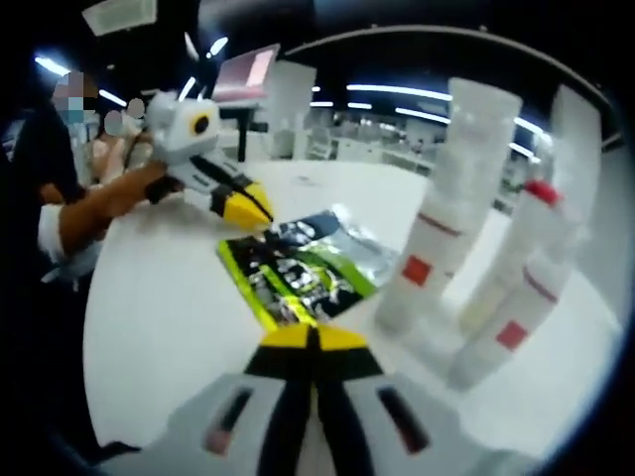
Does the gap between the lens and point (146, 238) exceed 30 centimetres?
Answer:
no
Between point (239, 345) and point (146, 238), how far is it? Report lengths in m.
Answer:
~0.172 metres
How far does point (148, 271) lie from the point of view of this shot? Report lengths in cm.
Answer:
~13.8 centimetres
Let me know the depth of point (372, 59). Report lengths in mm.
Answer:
~2923 millimetres
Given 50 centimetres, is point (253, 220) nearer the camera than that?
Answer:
yes
